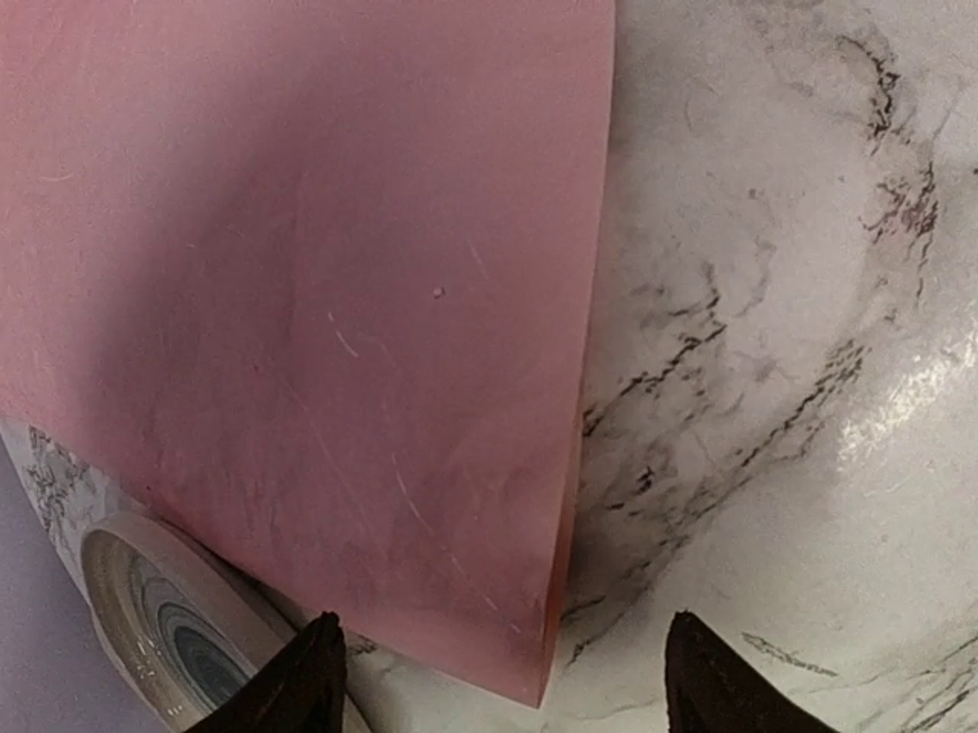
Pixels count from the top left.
Is my end effector aligned on the paper @ 306,275 inside 2 inches? Reply YES or NO.
NO

In the approach direction, what's the distance between the fingertips and the paper @ 306,275? Write numbers in words.
two inches

